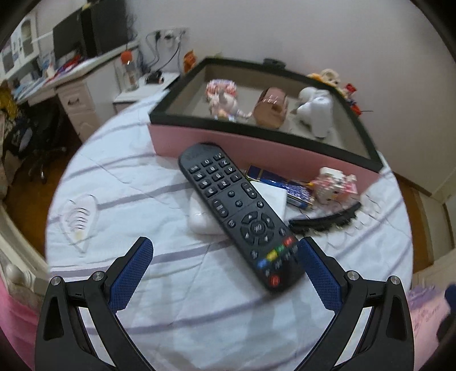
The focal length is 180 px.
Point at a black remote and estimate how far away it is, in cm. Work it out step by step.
Position in the image: (238, 214)
Opposite edges: (222, 229), (264, 199)
Apparent size = √((264 − 222)² + (229 − 199)²) = 52 px
Real size ≈ 4.2 cm
Distance from the camera = focal length × real size ÷ apparent size = 180 × 4.2 ÷ 52 = 14.5 cm
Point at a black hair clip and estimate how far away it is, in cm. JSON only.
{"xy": [325, 221], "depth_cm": 15.1}
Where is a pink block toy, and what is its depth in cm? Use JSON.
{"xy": [334, 185], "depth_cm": 15.0}
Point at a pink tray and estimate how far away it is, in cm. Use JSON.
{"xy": [256, 142], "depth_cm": 16.2}
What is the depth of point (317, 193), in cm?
17.1
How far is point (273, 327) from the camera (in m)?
0.106
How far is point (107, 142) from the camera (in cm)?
20.5
